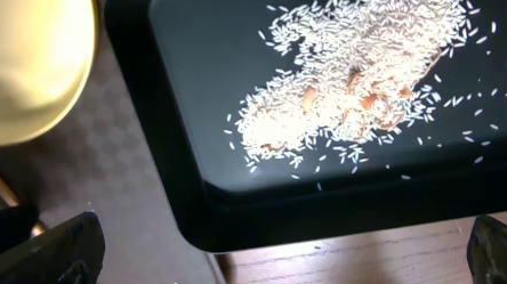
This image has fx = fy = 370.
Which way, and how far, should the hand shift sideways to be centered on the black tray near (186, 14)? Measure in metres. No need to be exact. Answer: 0.06 to the left
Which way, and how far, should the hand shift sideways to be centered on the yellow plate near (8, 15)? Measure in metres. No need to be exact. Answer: 0.19 to the left
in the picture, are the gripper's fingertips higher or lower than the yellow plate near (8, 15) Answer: lower
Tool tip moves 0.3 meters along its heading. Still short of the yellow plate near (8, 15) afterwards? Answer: no
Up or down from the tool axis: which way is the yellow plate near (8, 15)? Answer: up
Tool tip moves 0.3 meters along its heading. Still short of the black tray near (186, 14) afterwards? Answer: no
